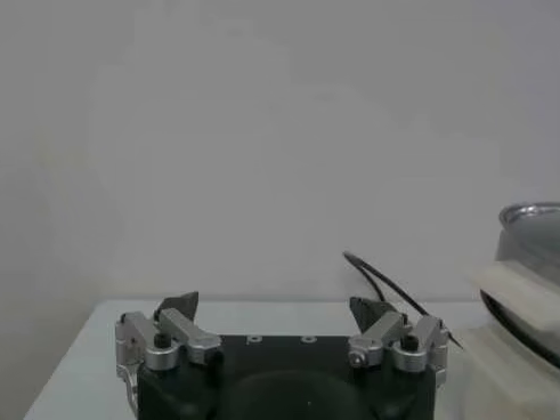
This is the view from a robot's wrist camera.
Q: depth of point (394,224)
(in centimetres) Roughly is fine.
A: 57
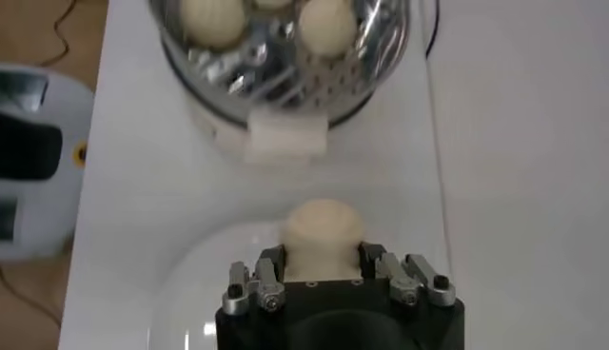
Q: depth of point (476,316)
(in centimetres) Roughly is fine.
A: 53
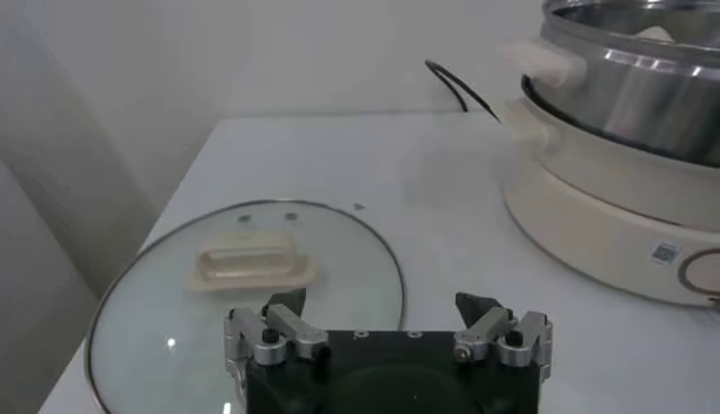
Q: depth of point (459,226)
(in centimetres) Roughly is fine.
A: 43
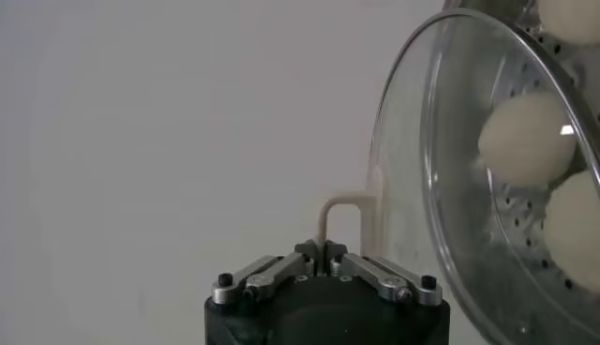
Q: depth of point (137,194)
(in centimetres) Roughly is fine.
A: 50
